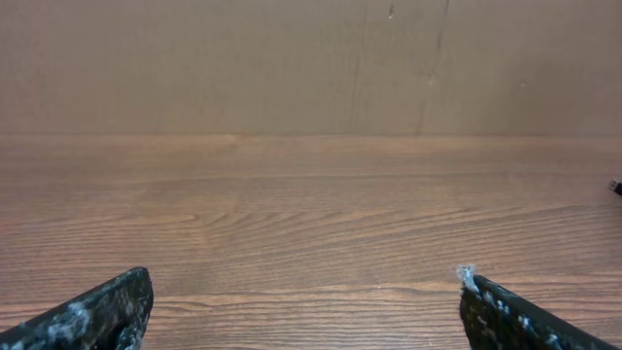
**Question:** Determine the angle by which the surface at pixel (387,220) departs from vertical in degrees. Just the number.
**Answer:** 90

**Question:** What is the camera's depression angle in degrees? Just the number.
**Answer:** 31

